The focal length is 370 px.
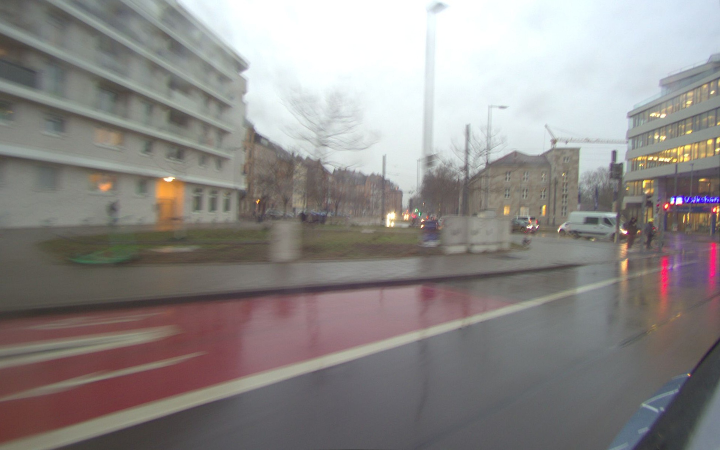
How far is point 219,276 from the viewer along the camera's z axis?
8.11m

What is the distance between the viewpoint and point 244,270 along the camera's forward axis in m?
8.97

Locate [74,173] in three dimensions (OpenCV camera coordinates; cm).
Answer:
(-1784, -291, 2363)

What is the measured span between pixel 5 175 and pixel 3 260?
1487cm

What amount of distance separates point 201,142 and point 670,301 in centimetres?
3595

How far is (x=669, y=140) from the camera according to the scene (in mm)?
55955

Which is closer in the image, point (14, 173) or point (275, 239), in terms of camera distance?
point (275, 239)

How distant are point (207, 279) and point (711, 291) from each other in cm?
1098

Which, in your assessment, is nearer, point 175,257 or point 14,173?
point 175,257

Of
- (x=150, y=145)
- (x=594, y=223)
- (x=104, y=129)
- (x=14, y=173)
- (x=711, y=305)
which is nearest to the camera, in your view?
(x=711, y=305)

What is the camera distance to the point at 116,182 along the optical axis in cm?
2704

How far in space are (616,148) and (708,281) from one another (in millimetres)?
24068

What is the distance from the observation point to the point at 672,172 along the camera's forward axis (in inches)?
2204

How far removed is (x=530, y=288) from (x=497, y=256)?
17.3ft

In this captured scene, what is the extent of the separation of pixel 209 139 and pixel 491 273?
3281cm

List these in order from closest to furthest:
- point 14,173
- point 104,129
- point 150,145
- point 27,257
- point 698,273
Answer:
point 27,257 < point 698,273 < point 14,173 < point 104,129 < point 150,145

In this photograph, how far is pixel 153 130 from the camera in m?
28.8

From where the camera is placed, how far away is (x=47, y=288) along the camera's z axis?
262 inches

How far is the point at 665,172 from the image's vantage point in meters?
56.7

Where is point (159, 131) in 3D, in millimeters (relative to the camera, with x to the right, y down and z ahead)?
(-15473, -6788, 29408)

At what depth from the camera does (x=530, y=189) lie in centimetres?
7879

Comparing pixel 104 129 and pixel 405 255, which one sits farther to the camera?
pixel 104 129

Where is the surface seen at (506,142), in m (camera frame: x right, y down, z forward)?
(7.52, -3.77, 18.58)
